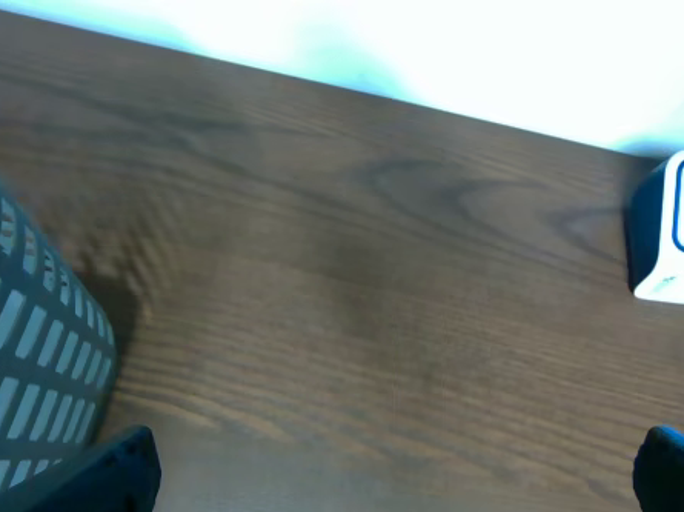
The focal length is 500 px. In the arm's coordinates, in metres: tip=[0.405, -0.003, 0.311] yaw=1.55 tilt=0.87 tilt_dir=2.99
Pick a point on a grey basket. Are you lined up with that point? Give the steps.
Grey basket: pixel (8, 339)
Spot straight below the gripper: (329, 480)
Error right in the image ≈ -0.156 m
Error up in the image ≈ 0.054 m
Image right, in the arm's axes = (cos(yaw), sin(yaw)) = (cos(1.55), sin(1.55)) = (0.021, 1.000)
Image up, in the arm's axes = (-sin(yaw), cos(yaw)) = (-1.000, 0.021)
Move = error right · image right + error up · image up = -0.156 · (0.021, 1.000) + 0.054 · (-1.000, 0.021) = (-0.057, -0.155) m
New position = tip + move = (0.405, -0.003) + (-0.057, -0.155) = (0.348, -0.158) m
Distance to move = √((-0.057)² + (-0.155)²) = 0.165 m
Lined up (within 0.02 m)? 0.165 ≥ 0.02, so no
